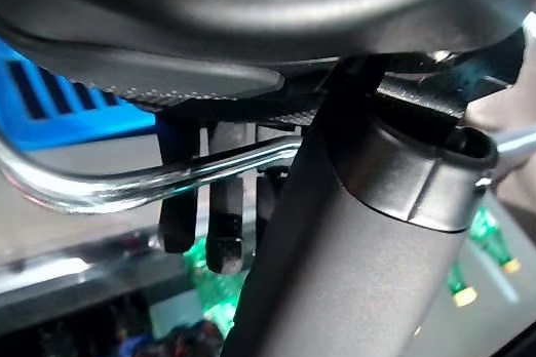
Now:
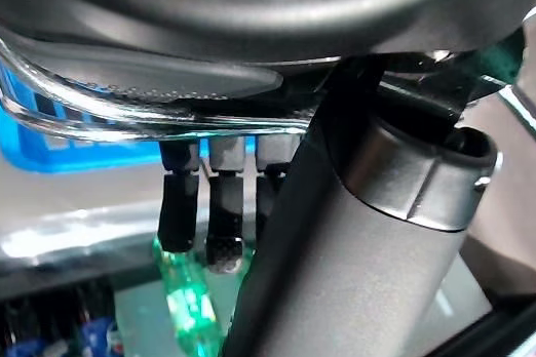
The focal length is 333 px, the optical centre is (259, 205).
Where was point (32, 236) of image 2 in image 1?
[55, 257]
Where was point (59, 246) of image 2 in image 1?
[85, 265]
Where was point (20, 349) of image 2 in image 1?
out of view
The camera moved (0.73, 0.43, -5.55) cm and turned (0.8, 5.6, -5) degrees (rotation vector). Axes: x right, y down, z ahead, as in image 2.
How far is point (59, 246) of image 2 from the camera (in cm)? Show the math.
In image 1: (85, 265)
Lens distortion: small
Without the rotation = (85, 265) rotated by (-0.8, -5.6, 5) degrees = (36, 256)
Parallax in x = 36 − 59 = -23 px
Pixels from centre = 36 − 259 = -223 px
Depth = (focal length × move right − pixels from centre × move ahead) / parallax = (333 × 0.73 − (-223) × (-5.55)) / (-23) = (243.09 − 1237.65) / (-23) = -994.56 / (-23) = 43.2 cm
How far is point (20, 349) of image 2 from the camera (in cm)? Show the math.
In image 1: out of view, so can't triangulate
Estimated depth ≈ 49.8 cm
